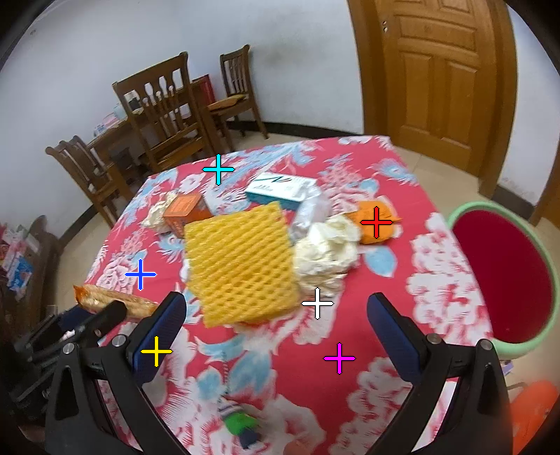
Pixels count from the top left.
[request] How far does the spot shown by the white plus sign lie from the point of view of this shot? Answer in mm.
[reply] 182 mm
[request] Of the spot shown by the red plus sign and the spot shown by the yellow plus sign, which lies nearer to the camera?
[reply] the spot shown by the yellow plus sign
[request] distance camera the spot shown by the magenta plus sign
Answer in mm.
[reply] 145 mm
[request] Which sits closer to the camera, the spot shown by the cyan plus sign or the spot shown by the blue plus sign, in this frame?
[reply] the spot shown by the blue plus sign
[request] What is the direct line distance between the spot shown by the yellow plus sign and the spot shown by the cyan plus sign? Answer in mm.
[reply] 386 mm
